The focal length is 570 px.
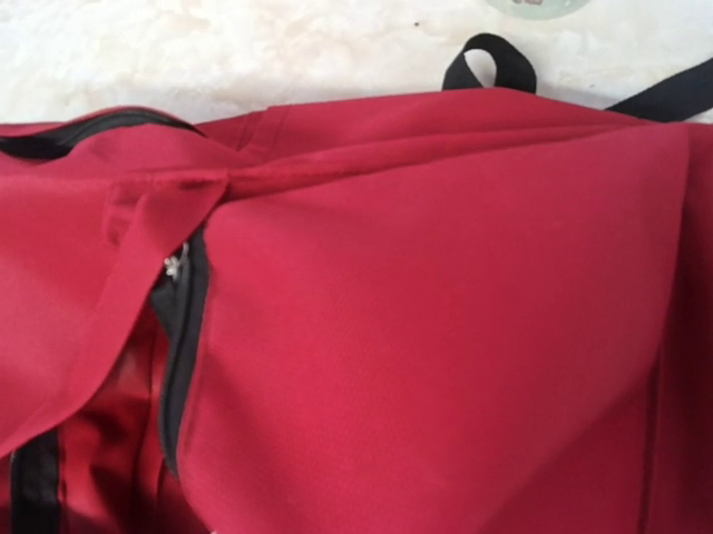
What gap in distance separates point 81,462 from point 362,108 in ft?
0.60

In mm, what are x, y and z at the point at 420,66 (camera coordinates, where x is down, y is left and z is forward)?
(-115, -40, 313)

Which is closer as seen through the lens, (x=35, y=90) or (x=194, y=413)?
(x=194, y=413)

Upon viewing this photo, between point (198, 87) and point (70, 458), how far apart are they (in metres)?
0.25

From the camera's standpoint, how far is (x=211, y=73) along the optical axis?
1.156 feet

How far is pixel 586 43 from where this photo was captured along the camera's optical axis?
29.1 centimetres

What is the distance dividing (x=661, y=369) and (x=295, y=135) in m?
0.18

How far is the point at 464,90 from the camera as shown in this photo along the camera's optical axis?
0.790 feet

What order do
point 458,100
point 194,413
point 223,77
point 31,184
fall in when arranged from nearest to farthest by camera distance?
1. point 194,413
2. point 31,184
3. point 458,100
4. point 223,77

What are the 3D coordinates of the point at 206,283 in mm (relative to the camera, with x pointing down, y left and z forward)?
(4, 35, 138)

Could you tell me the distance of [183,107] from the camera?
1.144 ft

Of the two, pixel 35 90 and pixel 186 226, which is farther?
pixel 35 90

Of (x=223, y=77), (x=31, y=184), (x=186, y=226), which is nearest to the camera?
(x=186, y=226)

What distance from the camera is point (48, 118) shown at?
383 mm

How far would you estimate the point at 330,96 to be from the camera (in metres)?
0.32

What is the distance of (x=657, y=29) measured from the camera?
28.3 cm

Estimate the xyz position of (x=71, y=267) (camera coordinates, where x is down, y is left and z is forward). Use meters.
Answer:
(0.000, 0.103, 0.198)

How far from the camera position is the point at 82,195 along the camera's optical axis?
0.595 feet

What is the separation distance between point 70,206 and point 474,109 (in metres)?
0.16

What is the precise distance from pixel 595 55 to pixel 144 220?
259mm

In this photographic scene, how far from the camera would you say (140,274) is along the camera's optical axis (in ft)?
0.47

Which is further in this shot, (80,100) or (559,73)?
(80,100)

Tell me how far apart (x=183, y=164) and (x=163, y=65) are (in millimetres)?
225
